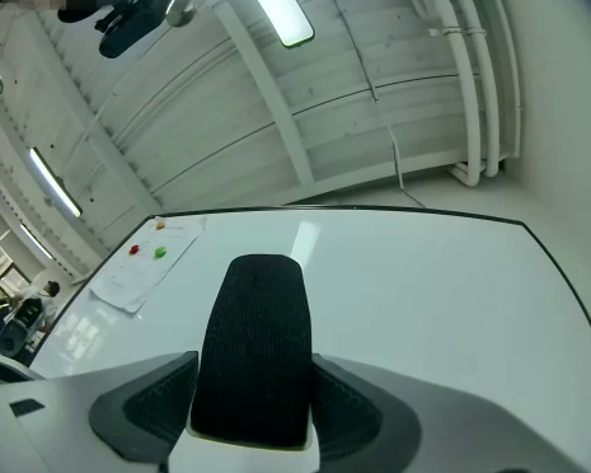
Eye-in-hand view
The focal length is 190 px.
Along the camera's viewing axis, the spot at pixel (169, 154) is 151.3 cm out.
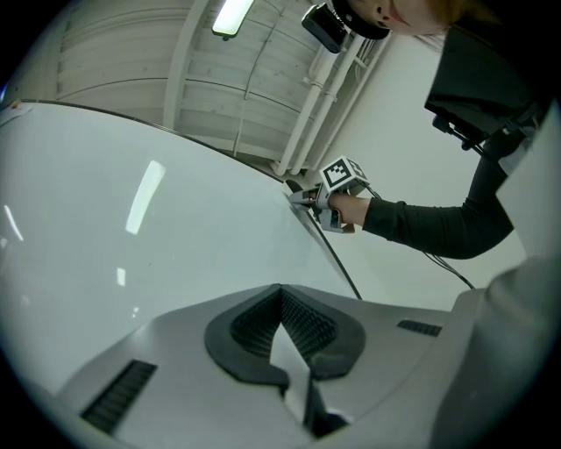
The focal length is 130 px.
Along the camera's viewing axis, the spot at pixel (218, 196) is 21.0 cm out.
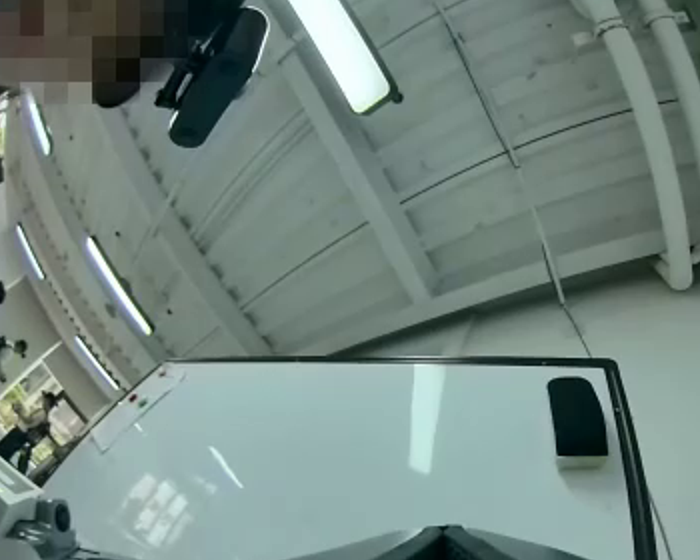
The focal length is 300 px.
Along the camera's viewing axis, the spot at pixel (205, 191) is 233.0 cm out.
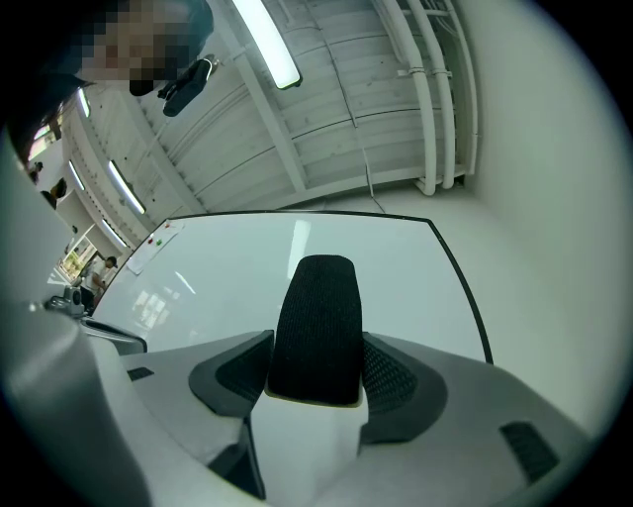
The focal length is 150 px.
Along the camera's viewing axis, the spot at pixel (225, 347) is 6.7 cm out.
